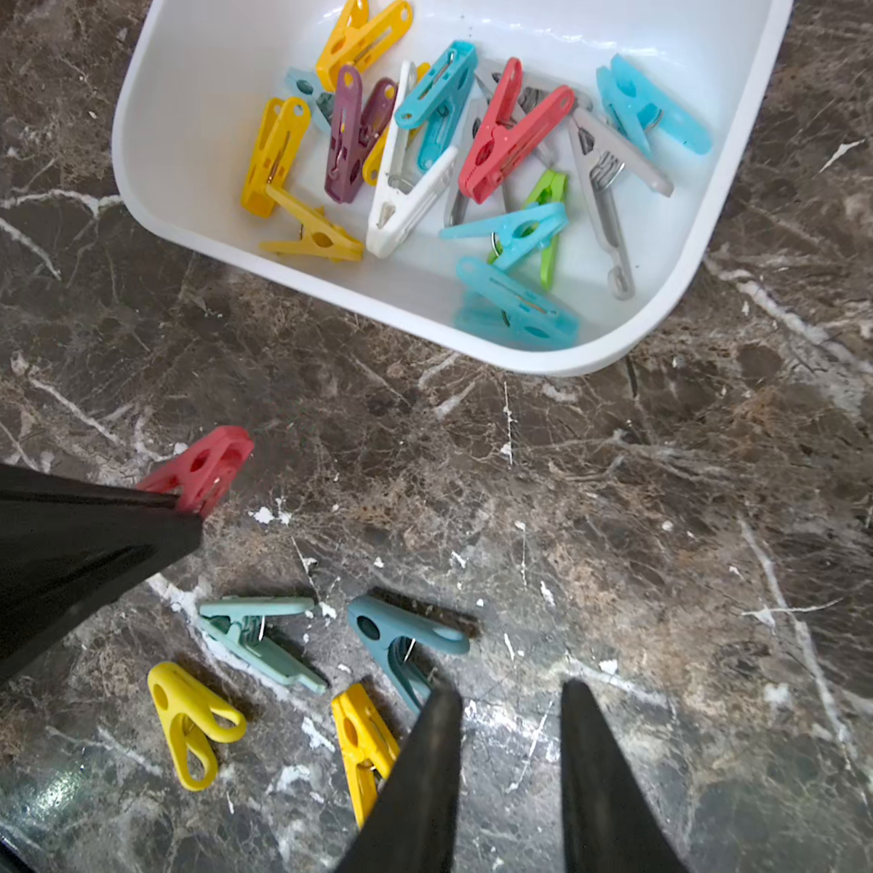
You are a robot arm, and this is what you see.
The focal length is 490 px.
Work out how far left or right the teal clothespin at pixel (402, 634) is from the claw. In cm, please. Number only. Use signs: + is right.
=> -4.5
How far ahead along the tool axis is the teal clothespin at pixel (402, 634) from the TCP, in cm? Number only.
=> 8.6
